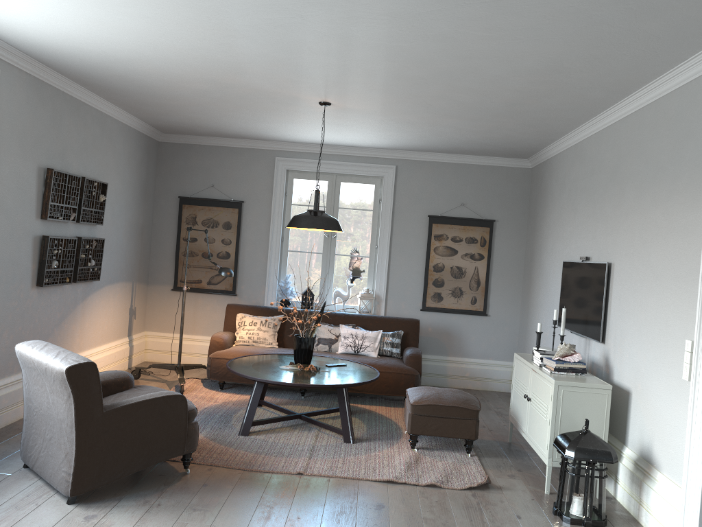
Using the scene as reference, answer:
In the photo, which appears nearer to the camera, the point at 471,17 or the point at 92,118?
the point at 471,17

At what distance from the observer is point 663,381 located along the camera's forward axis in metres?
3.61

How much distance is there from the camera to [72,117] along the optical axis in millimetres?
5263

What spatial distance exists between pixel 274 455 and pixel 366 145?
388 centimetres

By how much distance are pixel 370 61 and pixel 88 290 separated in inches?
142

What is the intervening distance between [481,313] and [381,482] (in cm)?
353

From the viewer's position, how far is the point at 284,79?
177 inches

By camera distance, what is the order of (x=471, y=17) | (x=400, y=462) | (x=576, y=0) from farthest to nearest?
(x=400, y=462)
(x=471, y=17)
(x=576, y=0)

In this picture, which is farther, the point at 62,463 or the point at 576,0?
the point at 62,463

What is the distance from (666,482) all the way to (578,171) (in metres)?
2.88

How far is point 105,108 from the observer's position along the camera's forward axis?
5816 mm

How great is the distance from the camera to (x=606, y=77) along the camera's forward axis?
3.90 metres

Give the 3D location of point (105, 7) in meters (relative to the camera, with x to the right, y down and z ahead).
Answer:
(-1.35, -1.39, 3.36)

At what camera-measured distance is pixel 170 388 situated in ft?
20.0

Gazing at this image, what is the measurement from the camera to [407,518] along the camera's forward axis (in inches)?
137

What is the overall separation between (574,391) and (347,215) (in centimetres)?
388

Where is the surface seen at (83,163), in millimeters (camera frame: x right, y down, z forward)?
(-2431, -870, 5520)

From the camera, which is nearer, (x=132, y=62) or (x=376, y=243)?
(x=132, y=62)

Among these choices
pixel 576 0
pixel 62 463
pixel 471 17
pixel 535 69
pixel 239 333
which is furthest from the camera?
pixel 239 333

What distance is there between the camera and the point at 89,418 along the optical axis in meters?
3.34

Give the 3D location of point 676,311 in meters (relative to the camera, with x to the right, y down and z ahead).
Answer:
(1.89, 0.30, 3.52)

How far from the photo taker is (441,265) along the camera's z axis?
718 cm

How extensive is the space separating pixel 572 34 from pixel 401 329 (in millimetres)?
3963
